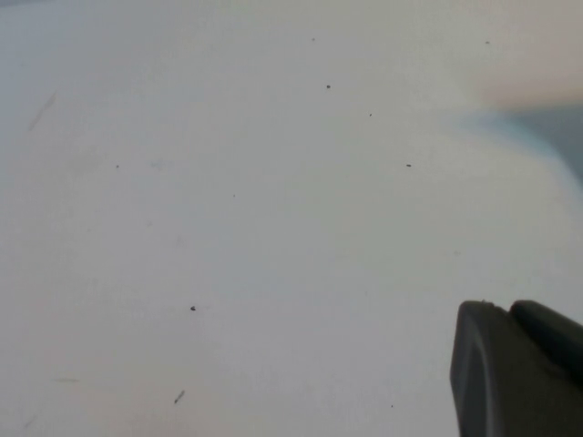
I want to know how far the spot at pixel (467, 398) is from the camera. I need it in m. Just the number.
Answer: 0.102
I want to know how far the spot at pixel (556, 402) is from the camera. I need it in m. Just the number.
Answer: 0.074
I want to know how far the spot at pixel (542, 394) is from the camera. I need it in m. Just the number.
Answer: 0.077
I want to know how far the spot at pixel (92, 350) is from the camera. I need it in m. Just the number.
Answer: 0.274
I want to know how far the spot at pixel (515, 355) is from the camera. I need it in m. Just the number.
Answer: 0.088
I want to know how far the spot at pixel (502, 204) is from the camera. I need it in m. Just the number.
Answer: 0.298
